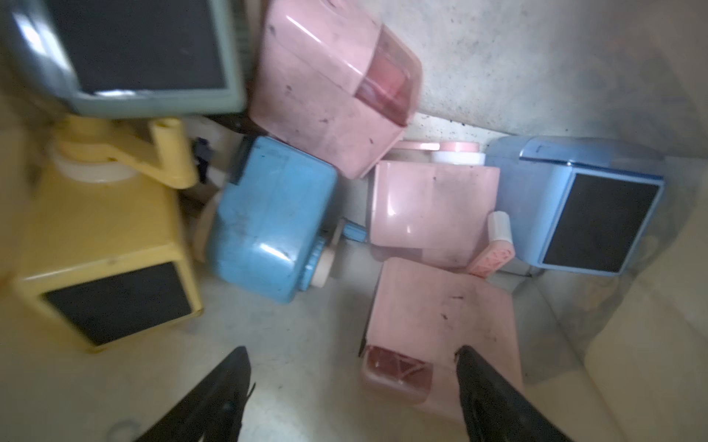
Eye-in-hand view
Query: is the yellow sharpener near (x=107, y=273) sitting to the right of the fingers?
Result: no
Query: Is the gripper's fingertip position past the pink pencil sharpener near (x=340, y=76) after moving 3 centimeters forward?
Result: no
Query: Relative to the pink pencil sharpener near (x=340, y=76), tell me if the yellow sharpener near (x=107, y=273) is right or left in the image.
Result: left
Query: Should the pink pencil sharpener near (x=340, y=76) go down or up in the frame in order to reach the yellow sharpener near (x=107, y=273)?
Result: down
